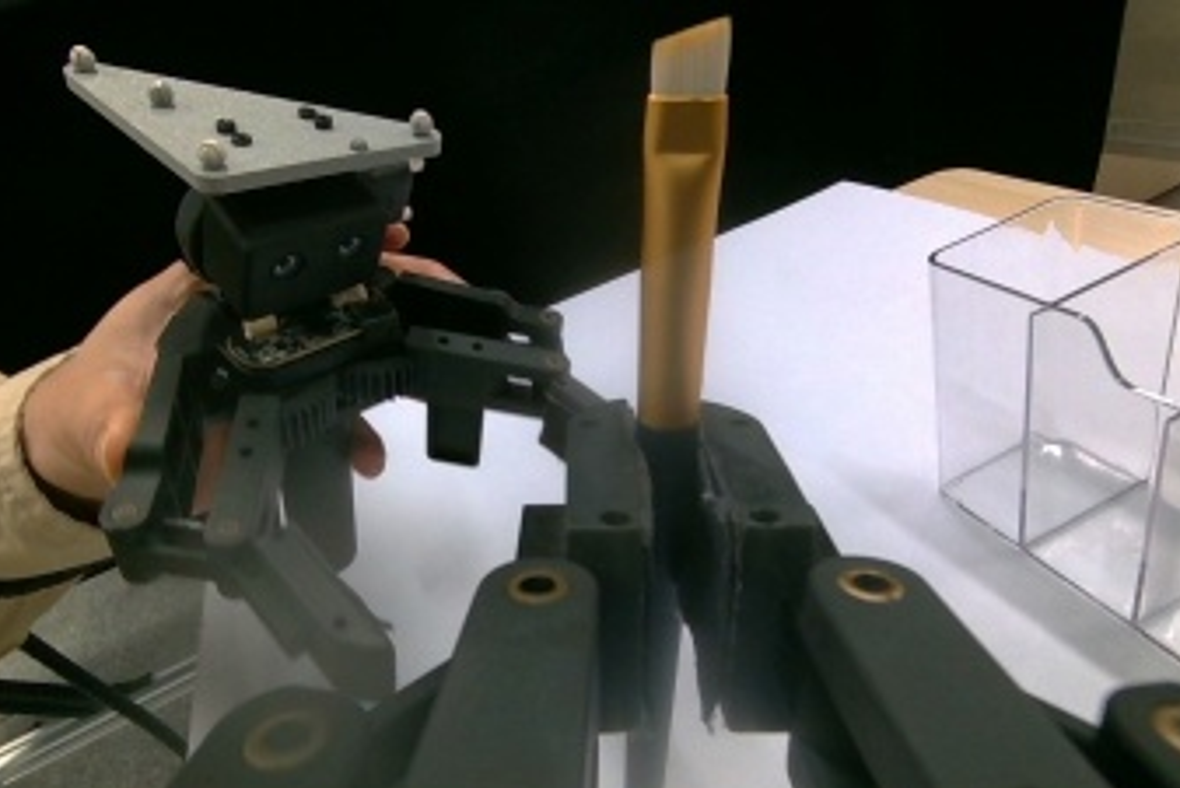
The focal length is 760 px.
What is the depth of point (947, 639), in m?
0.06
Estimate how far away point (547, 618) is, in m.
0.06
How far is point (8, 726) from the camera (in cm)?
135.2
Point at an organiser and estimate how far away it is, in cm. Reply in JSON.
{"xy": [1136, 341], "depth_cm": 23.4}
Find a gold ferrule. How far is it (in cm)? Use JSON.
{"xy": [681, 124], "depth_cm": 7.9}
